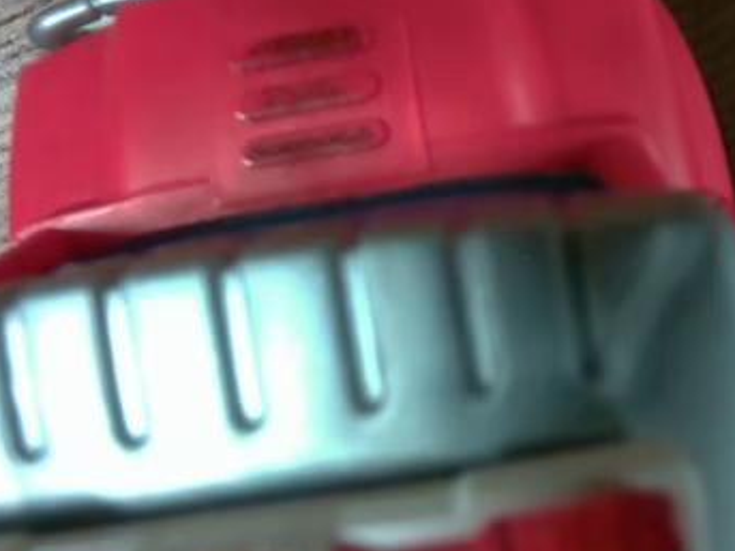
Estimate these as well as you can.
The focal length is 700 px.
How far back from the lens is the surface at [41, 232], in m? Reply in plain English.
Roughly 0.07 m.
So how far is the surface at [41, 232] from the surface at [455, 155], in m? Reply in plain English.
The distance is about 0.04 m.
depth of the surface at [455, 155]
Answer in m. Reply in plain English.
It's 0.06 m away.
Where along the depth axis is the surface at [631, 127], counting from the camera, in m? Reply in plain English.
About 0.06 m from the camera.
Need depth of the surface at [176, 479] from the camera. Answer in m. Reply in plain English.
The depth is 0.05 m.
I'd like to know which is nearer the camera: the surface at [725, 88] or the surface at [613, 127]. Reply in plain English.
It looks like the surface at [613, 127] is nearer.
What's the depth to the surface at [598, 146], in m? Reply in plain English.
Maybe 0.06 m.
